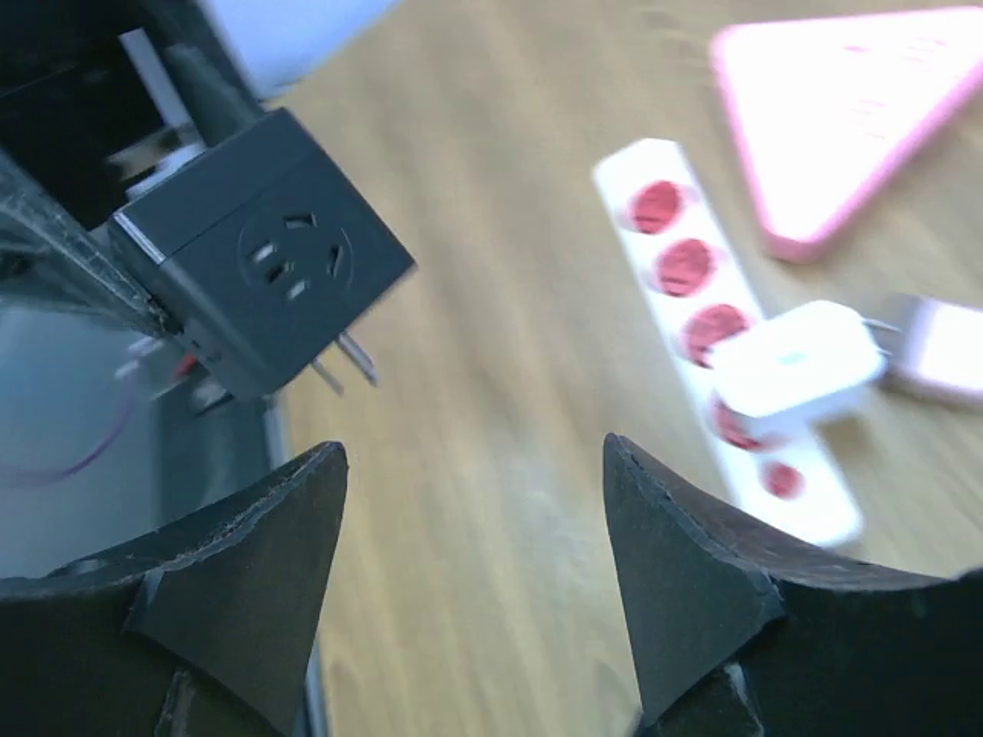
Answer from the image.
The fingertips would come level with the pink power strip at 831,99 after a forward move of 23.3 cm.
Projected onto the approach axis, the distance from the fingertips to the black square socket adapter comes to 4.8 cm.
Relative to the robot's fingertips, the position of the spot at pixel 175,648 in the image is lower.
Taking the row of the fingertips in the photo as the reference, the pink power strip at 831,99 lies above it.
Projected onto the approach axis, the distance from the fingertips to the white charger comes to 6.9 cm.
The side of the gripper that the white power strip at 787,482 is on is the right.
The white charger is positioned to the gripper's right.
